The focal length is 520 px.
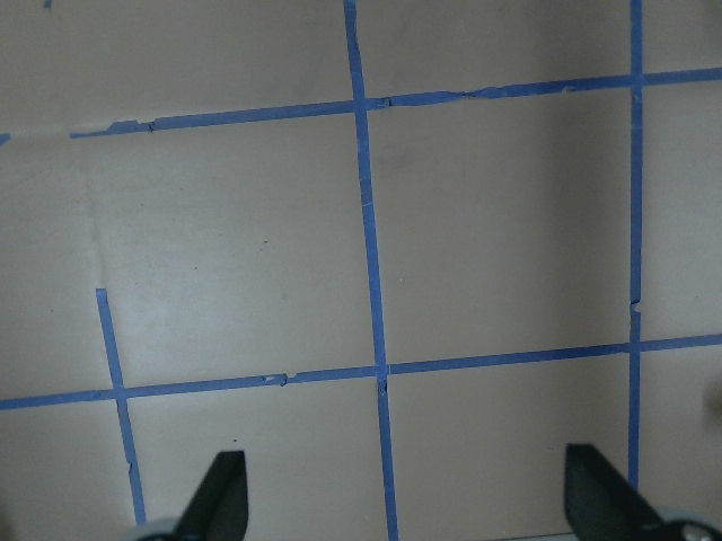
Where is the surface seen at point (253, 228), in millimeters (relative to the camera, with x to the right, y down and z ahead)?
(-102, -35, 466)

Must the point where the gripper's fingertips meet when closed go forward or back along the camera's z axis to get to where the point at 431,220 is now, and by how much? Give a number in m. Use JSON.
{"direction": "forward", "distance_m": 0.308}

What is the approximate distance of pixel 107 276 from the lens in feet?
1.544

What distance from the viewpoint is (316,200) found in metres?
0.462

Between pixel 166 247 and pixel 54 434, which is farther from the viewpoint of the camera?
pixel 54 434

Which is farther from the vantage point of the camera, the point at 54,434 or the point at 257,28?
the point at 54,434

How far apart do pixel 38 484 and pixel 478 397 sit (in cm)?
43.8

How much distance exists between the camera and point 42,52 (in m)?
0.435

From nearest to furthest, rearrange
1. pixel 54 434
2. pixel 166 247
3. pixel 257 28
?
pixel 257 28, pixel 166 247, pixel 54 434

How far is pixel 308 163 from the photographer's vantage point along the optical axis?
1.497 ft

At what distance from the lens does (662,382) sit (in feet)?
1.641

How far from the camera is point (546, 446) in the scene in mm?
511

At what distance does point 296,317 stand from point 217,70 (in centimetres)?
22.5

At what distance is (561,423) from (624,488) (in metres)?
0.420

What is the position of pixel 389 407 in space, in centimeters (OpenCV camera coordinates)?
(2.1, 13.5, 50.0)

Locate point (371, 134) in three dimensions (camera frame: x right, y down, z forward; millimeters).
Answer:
(4, -115, 453)

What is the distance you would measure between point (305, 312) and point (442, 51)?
0.848 ft

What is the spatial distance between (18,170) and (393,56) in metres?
0.339

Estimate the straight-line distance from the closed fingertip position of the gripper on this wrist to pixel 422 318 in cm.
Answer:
32.7

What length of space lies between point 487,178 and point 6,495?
1.820 ft

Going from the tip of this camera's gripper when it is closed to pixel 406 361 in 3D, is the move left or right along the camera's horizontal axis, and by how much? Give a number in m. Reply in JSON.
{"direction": "right", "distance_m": 0.026}

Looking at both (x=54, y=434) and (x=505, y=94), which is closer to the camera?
(x=505, y=94)

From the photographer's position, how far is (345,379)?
19.45 inches

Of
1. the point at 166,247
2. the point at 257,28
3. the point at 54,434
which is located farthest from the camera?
the point at 54,434

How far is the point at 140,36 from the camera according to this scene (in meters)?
0.434

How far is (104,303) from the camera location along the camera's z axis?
47.5cm

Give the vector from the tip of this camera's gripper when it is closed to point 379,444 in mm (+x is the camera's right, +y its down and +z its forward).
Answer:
(1, 113, 348)
